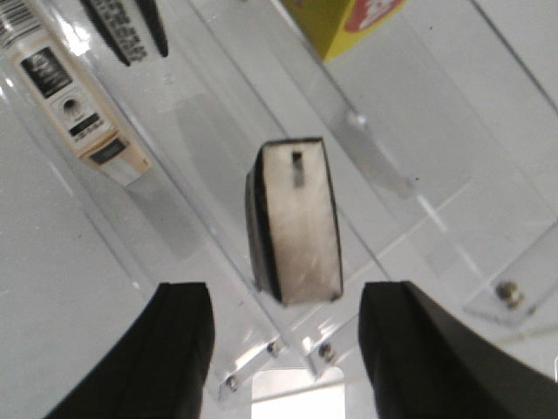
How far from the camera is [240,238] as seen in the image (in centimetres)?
29.3

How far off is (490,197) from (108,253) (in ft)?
0.888

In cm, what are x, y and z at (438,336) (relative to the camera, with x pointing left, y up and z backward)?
(-3.3, -2.8, -8.7)

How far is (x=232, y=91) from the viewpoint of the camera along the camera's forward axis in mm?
304

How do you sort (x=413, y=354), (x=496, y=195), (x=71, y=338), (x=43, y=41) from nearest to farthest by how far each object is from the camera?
(x=413, y=354) < (x=43, y=41) < (x=71, y=338) < (x=496, y=195)

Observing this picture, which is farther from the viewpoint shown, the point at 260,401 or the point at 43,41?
the point at 260,401

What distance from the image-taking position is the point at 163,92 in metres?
0.297

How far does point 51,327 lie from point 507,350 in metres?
0.306

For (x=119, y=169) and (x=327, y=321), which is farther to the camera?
(x=327, y=321)

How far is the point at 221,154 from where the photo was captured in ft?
0.978

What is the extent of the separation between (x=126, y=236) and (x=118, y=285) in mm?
32

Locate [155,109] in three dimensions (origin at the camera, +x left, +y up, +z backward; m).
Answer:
(0.082, 0.061, -0.295)

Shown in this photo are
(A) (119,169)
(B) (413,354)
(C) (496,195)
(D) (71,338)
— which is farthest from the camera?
(C) (496,195)

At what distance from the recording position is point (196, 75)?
30.2cm

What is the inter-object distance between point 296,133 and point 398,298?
0.212 meters

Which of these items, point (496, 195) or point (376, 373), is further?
point (496, 195)

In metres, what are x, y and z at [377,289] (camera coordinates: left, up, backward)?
(-0.026, -0.023, -0.110)

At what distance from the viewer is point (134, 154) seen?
0.241 metres

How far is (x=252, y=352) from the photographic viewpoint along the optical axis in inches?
11.18

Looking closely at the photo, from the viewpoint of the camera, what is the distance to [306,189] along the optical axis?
0.145m

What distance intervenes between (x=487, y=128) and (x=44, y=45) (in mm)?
294

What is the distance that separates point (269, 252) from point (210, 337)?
4.2 centimetres

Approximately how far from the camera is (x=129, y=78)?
29.4 centimetres
